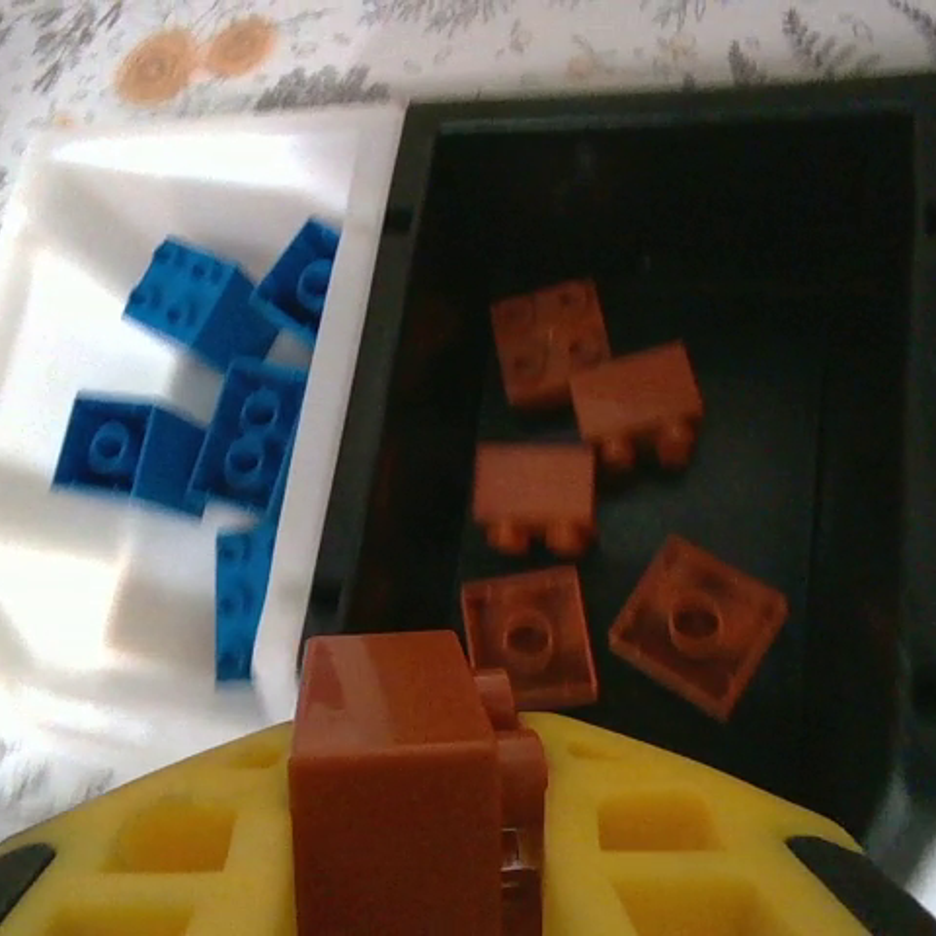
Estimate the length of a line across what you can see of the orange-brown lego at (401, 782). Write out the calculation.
True size: about 2.5 cm
Opposite edges: (289, 782), (546, 782)
Apparent size = 546 - 289 = 257 px
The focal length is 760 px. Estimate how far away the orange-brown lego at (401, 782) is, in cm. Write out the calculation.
Distance = focal length * true size / apparent size = 760 * 2.5 / 257 = 7.4 cm
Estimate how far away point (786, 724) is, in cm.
19.5
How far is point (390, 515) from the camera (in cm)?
17.7
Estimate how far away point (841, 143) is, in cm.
16.1
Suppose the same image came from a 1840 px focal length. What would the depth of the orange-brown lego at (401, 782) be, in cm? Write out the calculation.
Distance = focal length * true size / apparent size = 1840 * 2.5 / 257 = 17.9 cm
